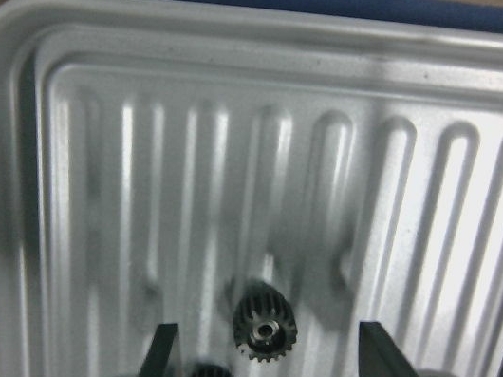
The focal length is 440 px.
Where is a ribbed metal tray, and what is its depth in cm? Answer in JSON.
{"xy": [344, 161], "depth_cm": 14.3}
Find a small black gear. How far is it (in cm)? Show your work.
Location: (264, 318)
Edge pixels: (265, 284), (265, 360)
Size in the image = 360 - 284 = 76 px
Actual size ≈ 2.5 cm
Distance from the camera = focal length · actual size / size in the image = 440 · 2.5 / 76 = 14.5 cm
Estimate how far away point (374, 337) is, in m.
0.13
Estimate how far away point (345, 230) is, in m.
0.15
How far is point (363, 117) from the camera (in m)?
0.14
